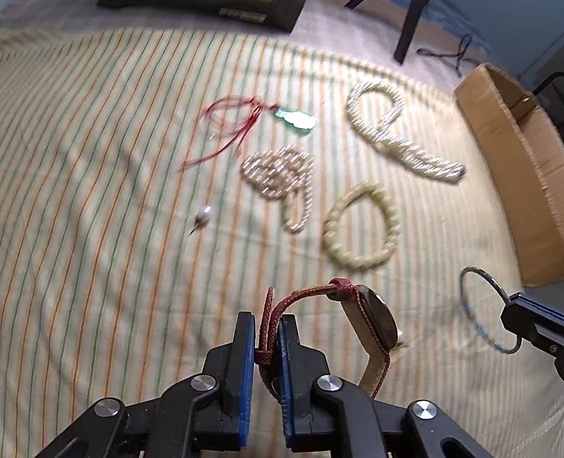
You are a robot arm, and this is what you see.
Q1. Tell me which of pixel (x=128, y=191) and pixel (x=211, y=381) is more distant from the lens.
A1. Pixel (x=128, y=191)

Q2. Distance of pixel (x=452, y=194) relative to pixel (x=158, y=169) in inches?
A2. 9.5in

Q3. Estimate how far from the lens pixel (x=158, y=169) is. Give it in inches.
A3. 7.1in

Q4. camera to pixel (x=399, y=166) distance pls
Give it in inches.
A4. 9.5in

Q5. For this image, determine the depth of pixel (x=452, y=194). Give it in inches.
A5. 9.9in

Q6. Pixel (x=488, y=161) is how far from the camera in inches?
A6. 11.3in

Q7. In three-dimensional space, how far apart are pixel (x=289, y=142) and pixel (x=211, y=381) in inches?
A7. 7.0in

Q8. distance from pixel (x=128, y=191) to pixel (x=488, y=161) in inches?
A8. 13.7in

